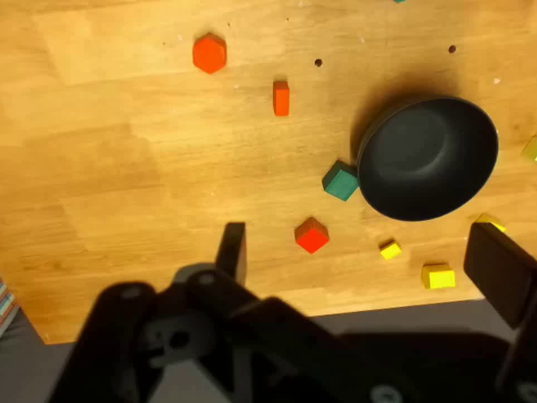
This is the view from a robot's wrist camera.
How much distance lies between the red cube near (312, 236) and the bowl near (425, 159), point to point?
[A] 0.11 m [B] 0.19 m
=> B
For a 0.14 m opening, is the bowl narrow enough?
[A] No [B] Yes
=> A
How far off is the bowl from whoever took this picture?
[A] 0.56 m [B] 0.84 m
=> A
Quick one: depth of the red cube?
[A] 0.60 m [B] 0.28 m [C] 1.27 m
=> A
